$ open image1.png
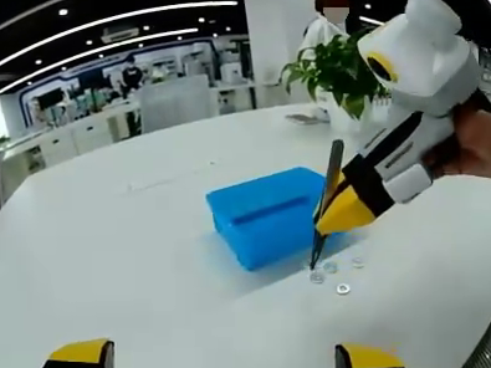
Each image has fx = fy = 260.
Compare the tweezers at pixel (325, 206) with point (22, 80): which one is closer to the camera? the tweezers at pixel (325, 206)
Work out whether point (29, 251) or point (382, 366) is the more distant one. point (29, 251)
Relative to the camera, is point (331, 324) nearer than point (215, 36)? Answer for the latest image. yes
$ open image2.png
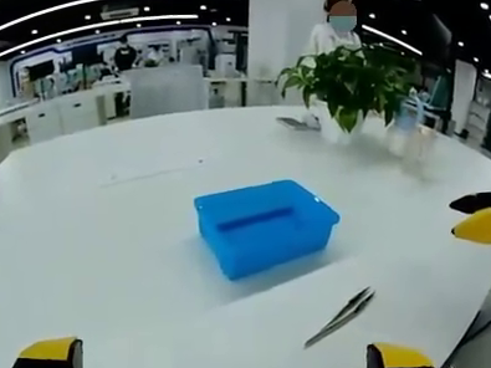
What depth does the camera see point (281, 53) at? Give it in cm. roughly 286.2 cm
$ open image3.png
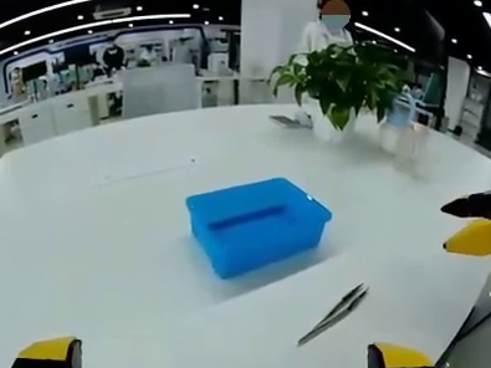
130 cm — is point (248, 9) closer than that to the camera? no
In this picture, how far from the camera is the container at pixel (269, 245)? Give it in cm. roughly 30.7 cm
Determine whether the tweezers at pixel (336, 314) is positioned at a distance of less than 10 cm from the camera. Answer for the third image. no
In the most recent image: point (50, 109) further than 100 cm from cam yes
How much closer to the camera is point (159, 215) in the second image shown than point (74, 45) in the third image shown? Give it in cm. 338.2 cm
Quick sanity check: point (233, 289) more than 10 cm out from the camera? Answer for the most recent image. yes
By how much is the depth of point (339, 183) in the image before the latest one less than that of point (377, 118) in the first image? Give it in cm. 40.1 cm
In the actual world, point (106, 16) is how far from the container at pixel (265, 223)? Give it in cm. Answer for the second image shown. roughly 552.0 cm
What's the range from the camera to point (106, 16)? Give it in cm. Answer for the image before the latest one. roughly 383.8 cm
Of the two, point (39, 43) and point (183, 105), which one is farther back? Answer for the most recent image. point (39, 43)
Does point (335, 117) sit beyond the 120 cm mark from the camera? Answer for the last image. no
